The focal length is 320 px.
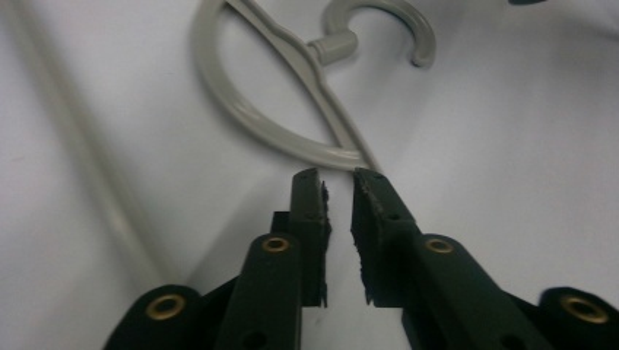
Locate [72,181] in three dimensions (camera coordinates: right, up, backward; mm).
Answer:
(-90, -2, -119)

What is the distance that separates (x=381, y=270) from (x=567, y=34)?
0.775 feet

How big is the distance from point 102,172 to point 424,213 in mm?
134

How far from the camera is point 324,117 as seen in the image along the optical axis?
0.15 meters

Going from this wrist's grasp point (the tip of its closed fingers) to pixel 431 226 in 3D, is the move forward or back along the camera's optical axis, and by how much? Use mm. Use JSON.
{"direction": "forward", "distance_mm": 25}

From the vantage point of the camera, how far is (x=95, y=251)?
0.11m

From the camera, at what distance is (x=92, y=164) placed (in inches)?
4.85

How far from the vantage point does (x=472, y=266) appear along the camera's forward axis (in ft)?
0.21

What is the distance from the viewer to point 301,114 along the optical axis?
15.0 centimetres

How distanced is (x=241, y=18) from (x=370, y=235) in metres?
0.14

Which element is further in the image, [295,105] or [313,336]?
[295,105]

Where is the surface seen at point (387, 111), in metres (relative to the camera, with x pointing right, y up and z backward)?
(0.039, 0.032, -0.160)

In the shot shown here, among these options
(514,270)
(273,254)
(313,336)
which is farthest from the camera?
(514,270)

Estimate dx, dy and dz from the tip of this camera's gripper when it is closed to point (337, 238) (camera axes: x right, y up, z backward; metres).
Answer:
(0.002, -0.018, -0.015)

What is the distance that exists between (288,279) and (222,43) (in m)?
0.14

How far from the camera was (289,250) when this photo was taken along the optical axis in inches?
2.73

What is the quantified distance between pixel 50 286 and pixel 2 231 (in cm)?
2.7

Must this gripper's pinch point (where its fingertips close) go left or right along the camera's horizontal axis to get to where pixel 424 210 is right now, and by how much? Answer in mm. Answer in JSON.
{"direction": "right", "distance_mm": 41}

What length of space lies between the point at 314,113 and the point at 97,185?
0.10 meters

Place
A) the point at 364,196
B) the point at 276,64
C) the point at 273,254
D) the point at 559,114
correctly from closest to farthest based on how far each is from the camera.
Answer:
the point at 273,254, the point at 364,196, the point at 276,64, the point at 559,114

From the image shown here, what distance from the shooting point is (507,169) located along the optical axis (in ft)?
0.52

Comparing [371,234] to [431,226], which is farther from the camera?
[431,226]

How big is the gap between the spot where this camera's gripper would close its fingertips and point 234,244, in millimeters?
43

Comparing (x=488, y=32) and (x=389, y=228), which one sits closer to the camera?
(x=389, y=228)

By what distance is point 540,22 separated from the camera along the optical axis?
21.0 cm

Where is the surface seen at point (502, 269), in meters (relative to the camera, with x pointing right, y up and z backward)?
(0.084, -0.041, -0.136)

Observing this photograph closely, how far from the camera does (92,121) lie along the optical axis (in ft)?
0.43
